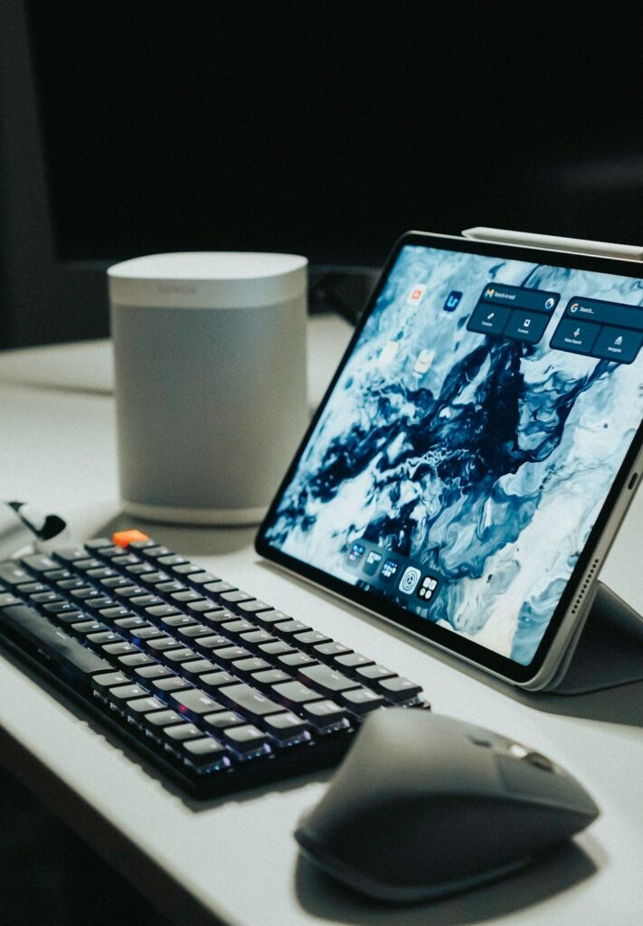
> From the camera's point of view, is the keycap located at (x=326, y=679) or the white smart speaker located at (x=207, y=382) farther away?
The white smart speaker, I'd say.
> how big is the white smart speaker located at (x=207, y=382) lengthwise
Approximately 0.163 m.
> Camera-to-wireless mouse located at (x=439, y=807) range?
Close to 0.637 m.
